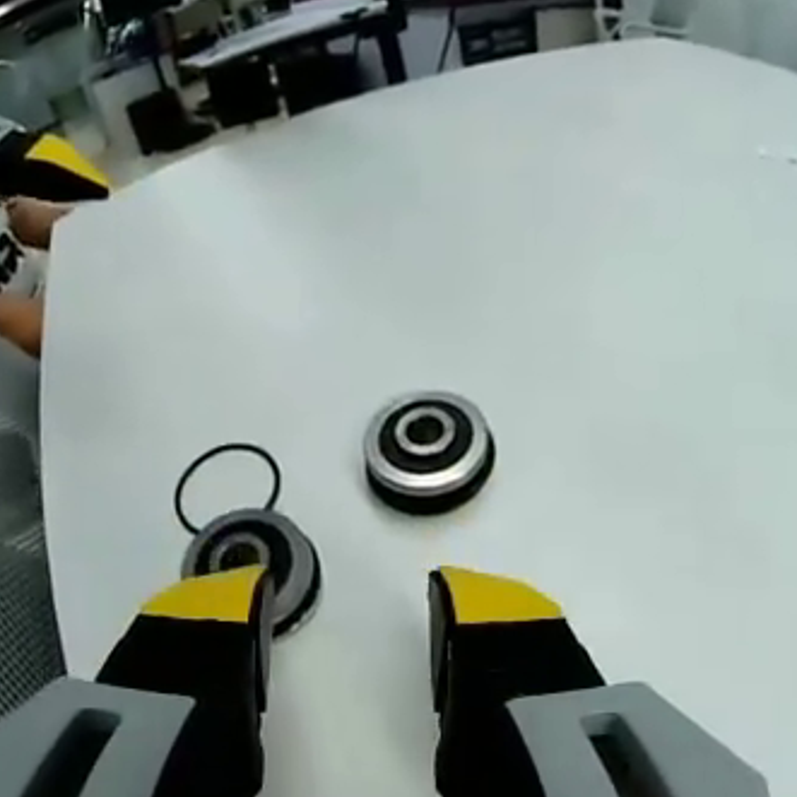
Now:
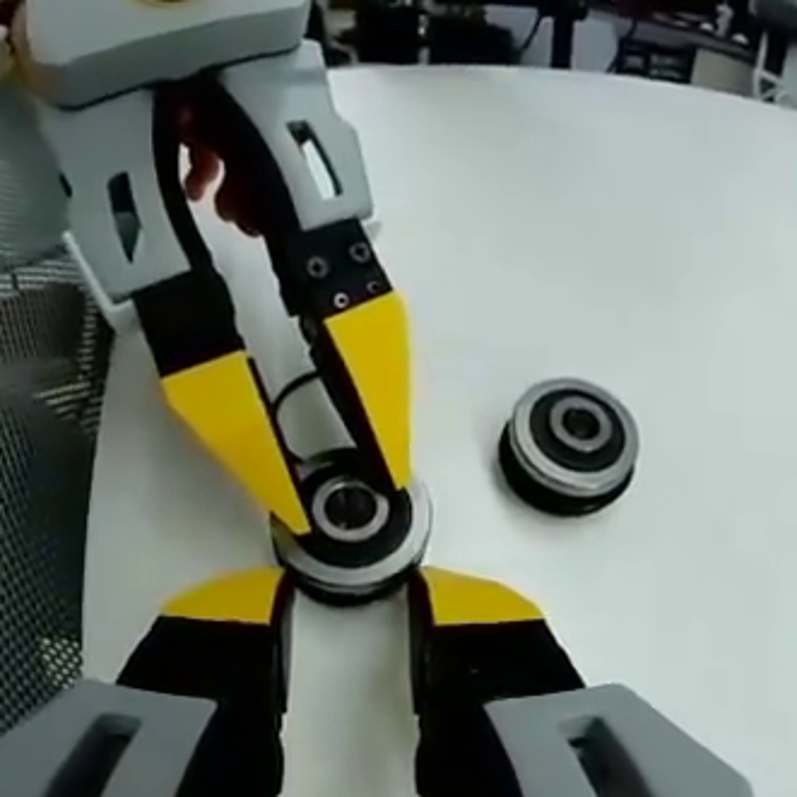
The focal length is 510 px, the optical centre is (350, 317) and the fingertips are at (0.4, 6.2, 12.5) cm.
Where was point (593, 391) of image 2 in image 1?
[433, 396]
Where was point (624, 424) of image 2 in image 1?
[470, 416]
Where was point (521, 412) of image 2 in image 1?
[371, 438]
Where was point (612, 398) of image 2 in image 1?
[453, 396]
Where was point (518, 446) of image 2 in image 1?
[374, 468]
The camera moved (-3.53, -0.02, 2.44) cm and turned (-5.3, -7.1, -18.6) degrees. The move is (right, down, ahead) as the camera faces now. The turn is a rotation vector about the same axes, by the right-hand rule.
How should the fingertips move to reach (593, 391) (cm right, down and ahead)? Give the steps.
Match in image 1: (433, 396)
Lens distortion: too large to triangulate
Depth by eye ~ 15.0 cm
Right of the camera ~ 7.8 cm
Down from the camera ~ 2.4 cm
Offset = (right, down, depth) - fingertips = (7.8, 2.4, 15.0) - (0.4, 6.2, 12.5) = (7.4, -3.8, 2.5) cm
Between the fingers? no
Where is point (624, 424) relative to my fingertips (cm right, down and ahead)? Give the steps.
Match in image 1: (470, 416)
Lens distortion: too large to triangulate
Depth by eye ~ 13.9 cm
Right of the camera ~ 8.5 cm
Down from the camera ~ 3.3 cm
Offset = (right, down, depth) - fingertips = (8.5, 3.3, 13.9) - (0.4, 6.2, 12.5) = (8.1, -2.9, 1.4) cm
Between the fingers? no
